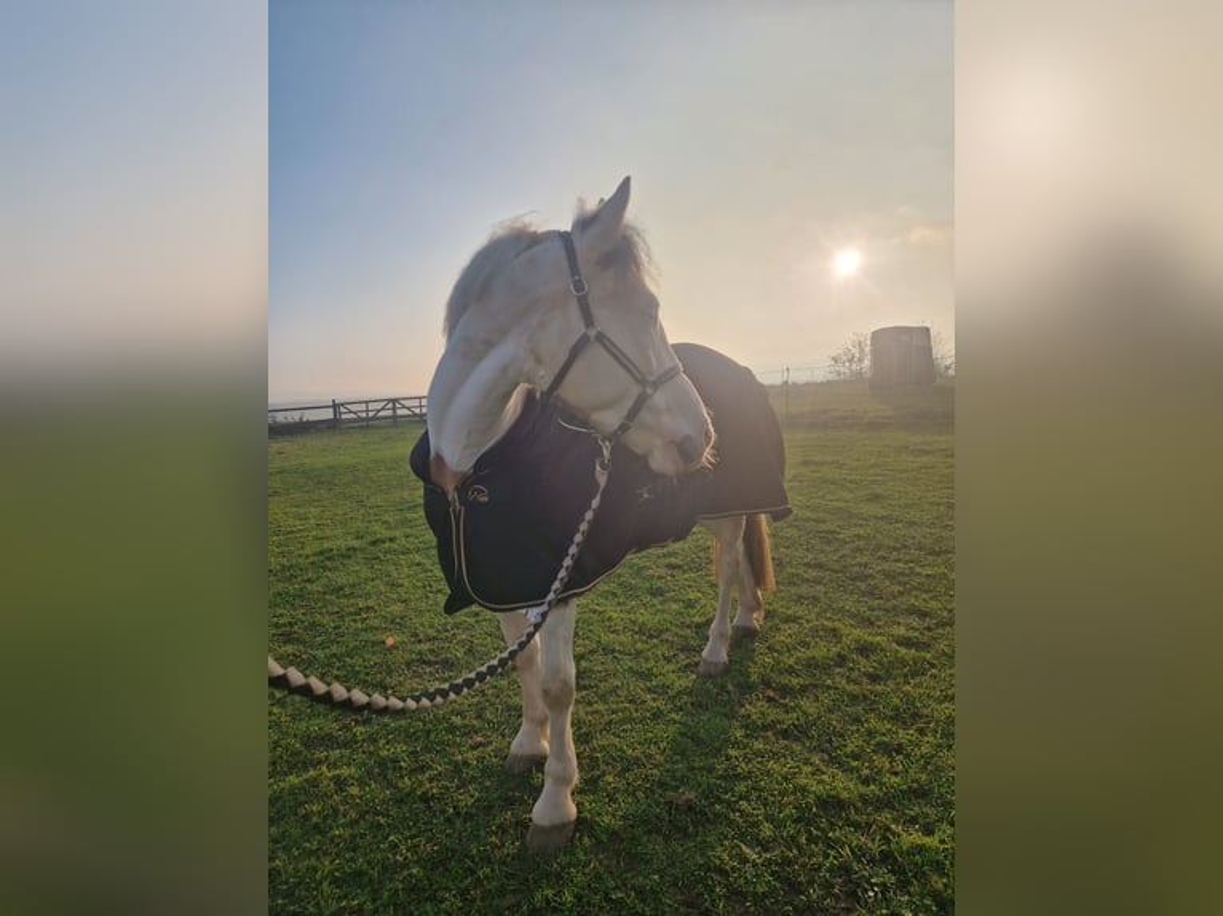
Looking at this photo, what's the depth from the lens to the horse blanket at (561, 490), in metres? It's roughly 1.774 metres from the lens.
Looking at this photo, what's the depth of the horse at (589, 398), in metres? It's roughly 1.615 metres from the lens.
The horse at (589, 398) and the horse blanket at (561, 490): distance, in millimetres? Looks like 322 millimetres.
